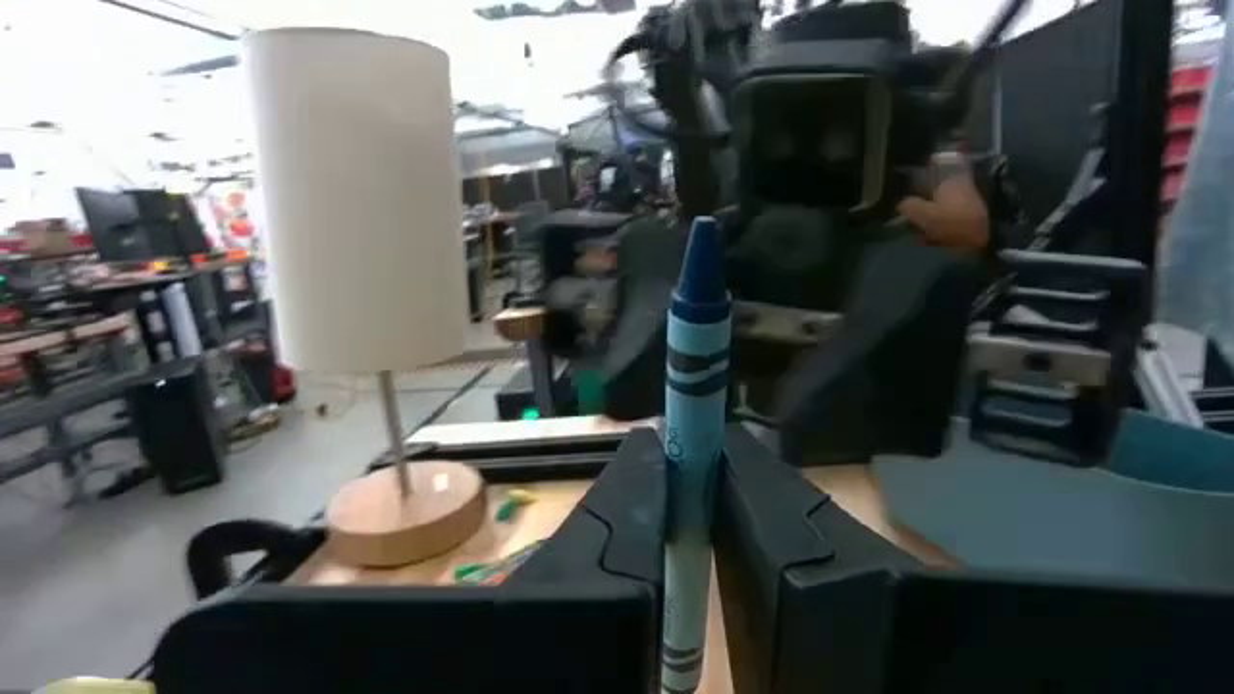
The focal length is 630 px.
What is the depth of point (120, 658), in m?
1.875
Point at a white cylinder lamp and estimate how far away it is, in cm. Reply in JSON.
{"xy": [349, 87], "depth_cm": 43.6}
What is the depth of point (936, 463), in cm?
41.8
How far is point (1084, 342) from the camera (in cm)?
16.1
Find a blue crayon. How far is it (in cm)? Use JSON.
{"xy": [700, 315], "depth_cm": 8.4}
